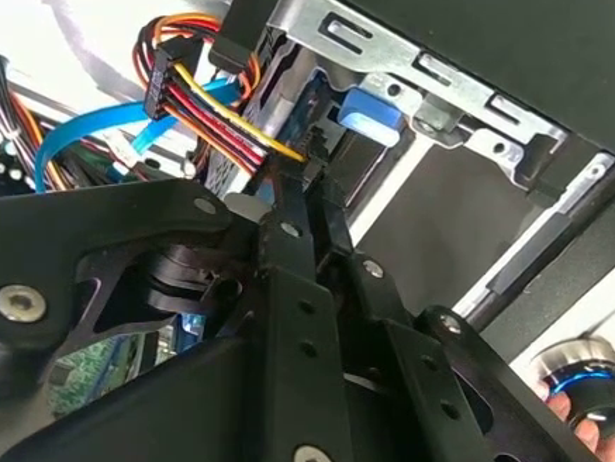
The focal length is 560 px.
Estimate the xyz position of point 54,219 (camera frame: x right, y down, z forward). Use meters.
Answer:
(-0.039, -0.002, 0.083)

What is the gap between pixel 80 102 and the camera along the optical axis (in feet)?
0.99

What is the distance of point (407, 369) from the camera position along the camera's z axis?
0.09 metres

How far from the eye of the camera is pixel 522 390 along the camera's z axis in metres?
0.11

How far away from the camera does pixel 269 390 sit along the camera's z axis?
71 mm

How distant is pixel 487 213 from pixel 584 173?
0.04 meters

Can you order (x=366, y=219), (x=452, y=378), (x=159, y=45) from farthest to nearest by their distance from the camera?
1. (x=366, y=219)
2. (x=159, y=45)
3. (x=452, y=378)

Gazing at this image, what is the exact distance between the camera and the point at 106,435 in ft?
0.20

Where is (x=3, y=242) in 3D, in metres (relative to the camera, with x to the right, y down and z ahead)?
(-0.042, 0.002, 0.074)

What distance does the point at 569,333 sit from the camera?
442 millimetres

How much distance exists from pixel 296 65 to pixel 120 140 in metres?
0.12

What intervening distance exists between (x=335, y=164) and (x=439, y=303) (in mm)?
65

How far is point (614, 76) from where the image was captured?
0.442ft

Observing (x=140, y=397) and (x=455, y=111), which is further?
(x=455, y=111)

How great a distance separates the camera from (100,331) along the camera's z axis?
9.6cm

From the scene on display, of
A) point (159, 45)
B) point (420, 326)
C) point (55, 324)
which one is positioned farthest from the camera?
point (159, 45)

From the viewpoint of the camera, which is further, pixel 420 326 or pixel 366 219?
pixel 366 219

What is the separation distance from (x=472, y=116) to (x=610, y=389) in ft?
1.15

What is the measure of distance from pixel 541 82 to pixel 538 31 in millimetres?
12

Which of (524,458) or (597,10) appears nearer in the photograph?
(524,458)

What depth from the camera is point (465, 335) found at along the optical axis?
0.12 m

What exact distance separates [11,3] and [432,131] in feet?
0.76

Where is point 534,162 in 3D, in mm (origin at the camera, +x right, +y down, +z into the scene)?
(61, -19, 157)
